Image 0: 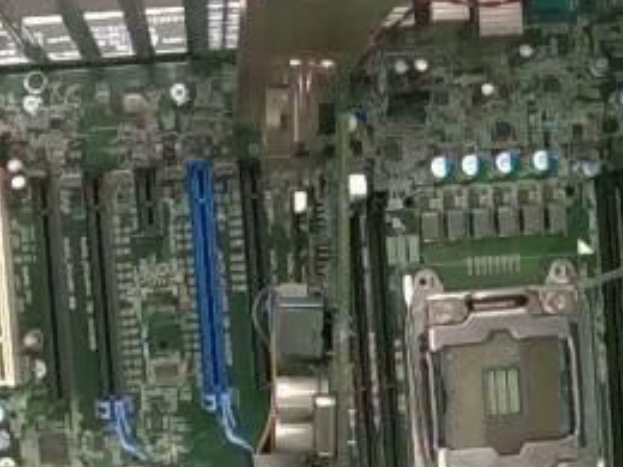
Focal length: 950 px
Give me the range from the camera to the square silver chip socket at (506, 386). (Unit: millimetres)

383

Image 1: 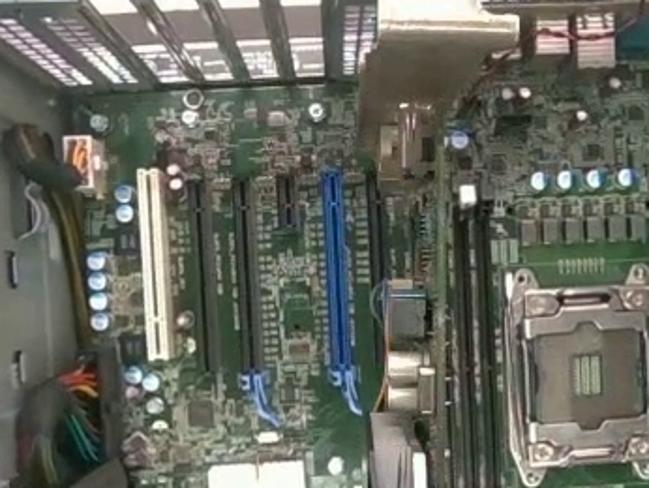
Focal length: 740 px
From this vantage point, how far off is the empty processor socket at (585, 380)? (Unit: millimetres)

337

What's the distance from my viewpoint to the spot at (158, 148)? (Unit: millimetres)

351

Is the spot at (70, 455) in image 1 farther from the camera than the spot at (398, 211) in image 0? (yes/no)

No.

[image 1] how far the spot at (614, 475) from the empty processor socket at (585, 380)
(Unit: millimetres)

49

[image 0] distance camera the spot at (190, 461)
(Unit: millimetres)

369

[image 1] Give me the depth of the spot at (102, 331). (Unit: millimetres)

345

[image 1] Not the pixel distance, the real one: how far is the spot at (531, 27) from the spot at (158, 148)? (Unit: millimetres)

177

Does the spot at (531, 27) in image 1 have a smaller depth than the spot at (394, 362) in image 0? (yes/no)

Yes.

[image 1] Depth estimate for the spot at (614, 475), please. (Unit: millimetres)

336

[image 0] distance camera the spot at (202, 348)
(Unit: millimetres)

367

